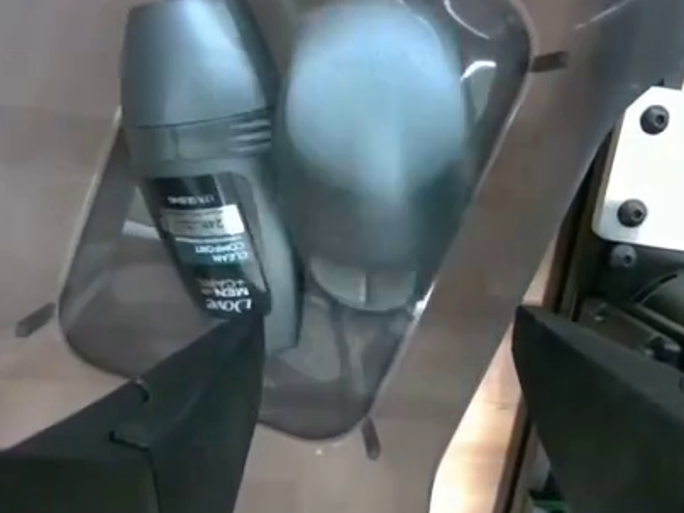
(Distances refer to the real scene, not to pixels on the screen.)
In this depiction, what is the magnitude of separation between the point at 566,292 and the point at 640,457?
0.435 ft

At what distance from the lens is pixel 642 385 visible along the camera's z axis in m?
0.073

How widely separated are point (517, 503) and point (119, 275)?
174 mm

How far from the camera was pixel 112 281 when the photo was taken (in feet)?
0.640

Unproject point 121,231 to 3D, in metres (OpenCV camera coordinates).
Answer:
(-0.076, -0.009, 0.191)

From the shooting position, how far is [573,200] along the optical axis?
0.194 m

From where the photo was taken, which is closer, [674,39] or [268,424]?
[674,39]

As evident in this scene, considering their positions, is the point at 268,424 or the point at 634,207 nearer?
the point at 634,207

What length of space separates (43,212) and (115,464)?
0.159 meters

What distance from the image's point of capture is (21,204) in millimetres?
187

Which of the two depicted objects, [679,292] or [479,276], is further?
[479,276]

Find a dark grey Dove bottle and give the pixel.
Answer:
[198, 163]

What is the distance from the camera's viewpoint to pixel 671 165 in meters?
0.175

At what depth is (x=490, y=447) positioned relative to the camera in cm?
22.0

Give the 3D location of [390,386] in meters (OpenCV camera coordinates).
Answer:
(0.019, 0.050, 0.212)

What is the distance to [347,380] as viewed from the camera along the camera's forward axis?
210 millimetres

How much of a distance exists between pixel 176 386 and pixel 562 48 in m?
0.172

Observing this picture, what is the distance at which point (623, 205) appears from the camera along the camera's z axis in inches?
6.92
